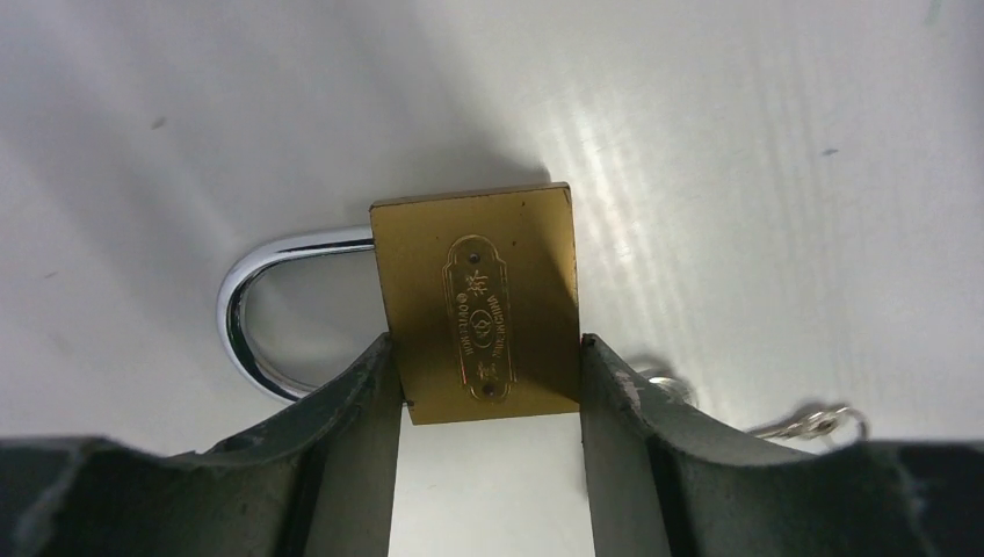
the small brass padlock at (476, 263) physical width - 5 cm
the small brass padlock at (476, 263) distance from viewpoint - 13 cm
